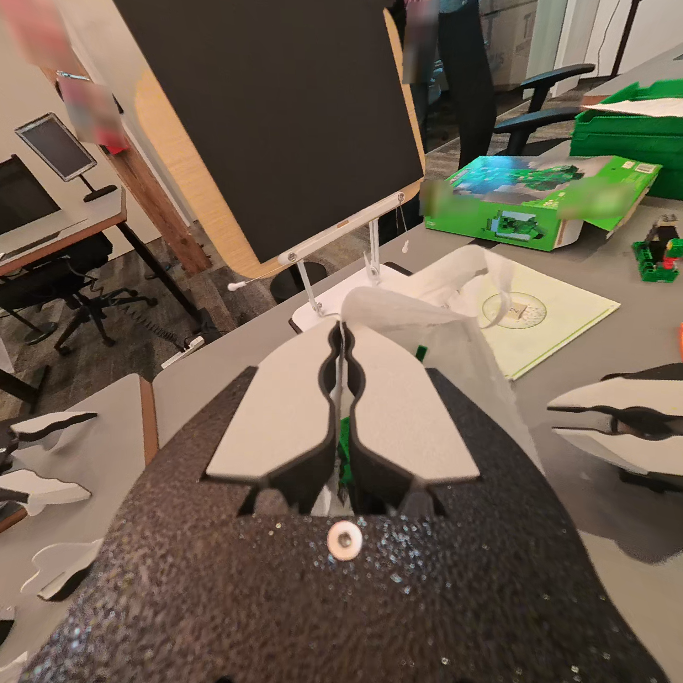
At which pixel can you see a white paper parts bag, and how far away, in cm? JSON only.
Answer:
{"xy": [425, 325], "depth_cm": 13.4}

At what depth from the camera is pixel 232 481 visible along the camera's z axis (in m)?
0.06

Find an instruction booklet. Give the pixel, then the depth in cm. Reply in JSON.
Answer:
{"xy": [547, 325], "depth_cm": 40.8}

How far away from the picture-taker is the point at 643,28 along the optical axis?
2711 millimetres

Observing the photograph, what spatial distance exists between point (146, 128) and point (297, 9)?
0.700ft

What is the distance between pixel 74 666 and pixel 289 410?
53 millimetres

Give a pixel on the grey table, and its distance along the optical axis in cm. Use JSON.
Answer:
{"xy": [612, 509], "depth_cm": 26.0}

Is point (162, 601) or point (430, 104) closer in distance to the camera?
point (162, 601)

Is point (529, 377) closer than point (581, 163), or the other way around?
point (529, 377)

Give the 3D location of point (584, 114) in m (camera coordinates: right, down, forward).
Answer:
(0.483, -0.450, 0.568)

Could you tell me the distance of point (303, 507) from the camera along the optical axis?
31.9cm

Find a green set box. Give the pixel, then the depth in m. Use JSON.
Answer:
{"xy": [536, 199], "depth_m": 0.493}

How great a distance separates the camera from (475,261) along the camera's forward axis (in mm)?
140

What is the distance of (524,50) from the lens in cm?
309.1

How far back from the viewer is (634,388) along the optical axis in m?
0.22

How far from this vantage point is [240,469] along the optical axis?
0.213ft

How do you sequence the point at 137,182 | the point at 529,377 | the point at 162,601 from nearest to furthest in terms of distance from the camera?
the point at 162,601, the point at 529,377, the point at 137,182

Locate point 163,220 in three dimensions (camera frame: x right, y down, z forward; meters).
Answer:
(-1.261, -0.860, 2.034)

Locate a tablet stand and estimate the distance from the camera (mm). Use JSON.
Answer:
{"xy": [281, 122], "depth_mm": 342}

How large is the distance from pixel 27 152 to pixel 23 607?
369.7cm

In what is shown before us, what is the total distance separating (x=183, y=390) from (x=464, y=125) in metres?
1.28

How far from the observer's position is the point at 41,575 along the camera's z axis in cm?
28.0

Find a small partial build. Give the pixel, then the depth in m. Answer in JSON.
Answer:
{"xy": [657, 255], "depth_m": 0.422}
